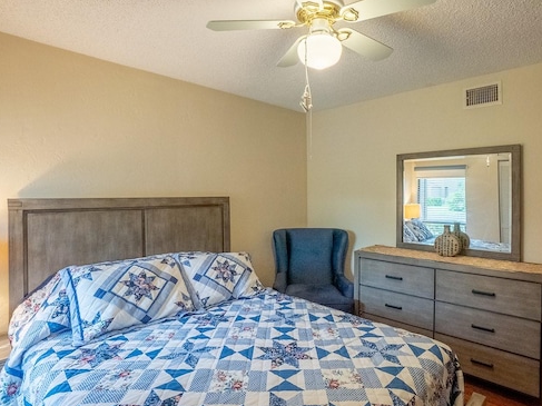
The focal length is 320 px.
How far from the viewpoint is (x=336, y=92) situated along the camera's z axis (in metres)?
3.01

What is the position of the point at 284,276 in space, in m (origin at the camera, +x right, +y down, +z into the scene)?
(0.14, 0.73, 3.22)

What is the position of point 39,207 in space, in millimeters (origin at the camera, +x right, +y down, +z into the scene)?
(-1427, 25, 2113)

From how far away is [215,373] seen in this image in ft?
4.42

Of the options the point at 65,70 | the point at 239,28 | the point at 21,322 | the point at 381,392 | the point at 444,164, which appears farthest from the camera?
the point at 444,164

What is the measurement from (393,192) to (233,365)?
2.32m

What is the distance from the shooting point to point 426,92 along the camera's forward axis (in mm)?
2827

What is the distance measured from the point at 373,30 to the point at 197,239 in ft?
6.71

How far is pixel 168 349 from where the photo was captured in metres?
1.56

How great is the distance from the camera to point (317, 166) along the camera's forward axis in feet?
12.4

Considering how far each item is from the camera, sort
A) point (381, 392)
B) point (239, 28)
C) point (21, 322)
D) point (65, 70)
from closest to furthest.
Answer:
point (381, 392)
point (239, 28)
point (21, 322)
point (65, 70)

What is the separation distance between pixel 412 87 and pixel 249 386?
8.95 ft

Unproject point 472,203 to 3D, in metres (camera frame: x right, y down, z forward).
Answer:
(1.71, 0.00, 2.60)

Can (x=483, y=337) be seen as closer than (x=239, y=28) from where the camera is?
No

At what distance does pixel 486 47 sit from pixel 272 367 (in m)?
2.30

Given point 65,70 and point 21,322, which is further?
point 65,70

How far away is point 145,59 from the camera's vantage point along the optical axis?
92.1 inches

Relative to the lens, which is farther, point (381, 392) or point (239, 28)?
point (239, 28)

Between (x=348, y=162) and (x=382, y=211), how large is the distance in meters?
0.66

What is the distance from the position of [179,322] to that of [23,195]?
1252 millimetres

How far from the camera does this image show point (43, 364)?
150 centimetres

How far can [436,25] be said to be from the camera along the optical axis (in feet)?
5.72

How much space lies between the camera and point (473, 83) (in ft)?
8.32
